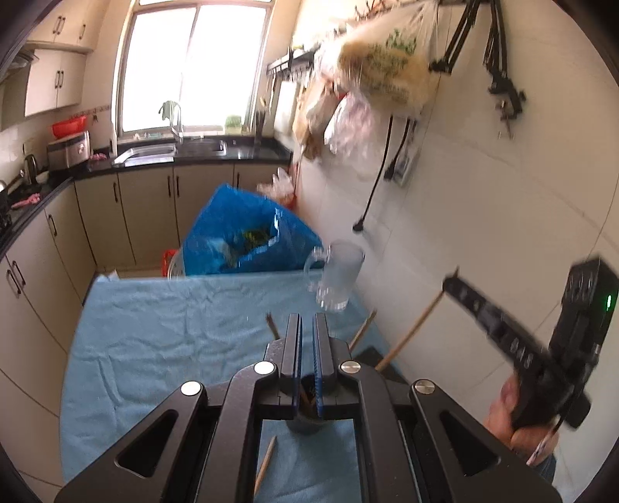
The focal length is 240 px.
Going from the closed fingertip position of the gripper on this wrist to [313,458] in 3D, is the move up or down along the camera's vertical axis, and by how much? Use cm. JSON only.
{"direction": "down", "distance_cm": 28.5}

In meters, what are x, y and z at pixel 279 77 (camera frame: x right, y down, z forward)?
(-0.197, -1.267, 1.294)

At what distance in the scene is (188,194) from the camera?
49.91 inches

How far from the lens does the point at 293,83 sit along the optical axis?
1.18 m

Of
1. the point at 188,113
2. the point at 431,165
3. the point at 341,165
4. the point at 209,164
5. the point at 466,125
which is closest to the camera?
the point at 466,125

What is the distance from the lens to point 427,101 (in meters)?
0.43

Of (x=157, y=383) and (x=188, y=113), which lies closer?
(x=157, y=383)

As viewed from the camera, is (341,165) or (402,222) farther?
(341,165)

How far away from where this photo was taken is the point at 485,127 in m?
0.32

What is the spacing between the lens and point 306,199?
1190 mm

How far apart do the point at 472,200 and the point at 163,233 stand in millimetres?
1600

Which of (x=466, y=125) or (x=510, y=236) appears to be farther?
(x=466, y=125)

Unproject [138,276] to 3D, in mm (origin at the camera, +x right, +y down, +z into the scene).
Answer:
(-1187, 122, 1362)

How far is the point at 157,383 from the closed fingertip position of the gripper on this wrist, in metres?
0.38

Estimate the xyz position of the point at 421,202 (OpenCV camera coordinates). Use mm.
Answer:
(277, -136, 520)

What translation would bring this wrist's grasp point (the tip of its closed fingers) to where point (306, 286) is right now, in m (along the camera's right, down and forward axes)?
(-0.002, 0.037, 0.483)

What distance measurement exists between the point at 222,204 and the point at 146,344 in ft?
1.63

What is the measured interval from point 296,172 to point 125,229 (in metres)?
1.17

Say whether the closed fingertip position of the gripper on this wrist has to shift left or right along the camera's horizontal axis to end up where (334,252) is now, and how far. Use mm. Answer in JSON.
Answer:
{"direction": "right", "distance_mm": 58}

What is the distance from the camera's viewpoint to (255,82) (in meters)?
1.42

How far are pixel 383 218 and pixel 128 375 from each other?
0.74 metres

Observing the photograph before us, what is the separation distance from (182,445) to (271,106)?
1825mm

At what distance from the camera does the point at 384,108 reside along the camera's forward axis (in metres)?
0.45

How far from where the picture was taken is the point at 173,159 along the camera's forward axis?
1.12 meters

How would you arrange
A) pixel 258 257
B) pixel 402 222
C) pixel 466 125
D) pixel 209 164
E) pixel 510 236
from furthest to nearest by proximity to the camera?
1. pixel 209 164
2. pixel 258 257
3. pixel 402 222
4. pixel 466 125
5. pixel 510 236

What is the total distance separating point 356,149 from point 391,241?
28.1 centimetres

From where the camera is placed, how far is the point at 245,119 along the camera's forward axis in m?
1.63
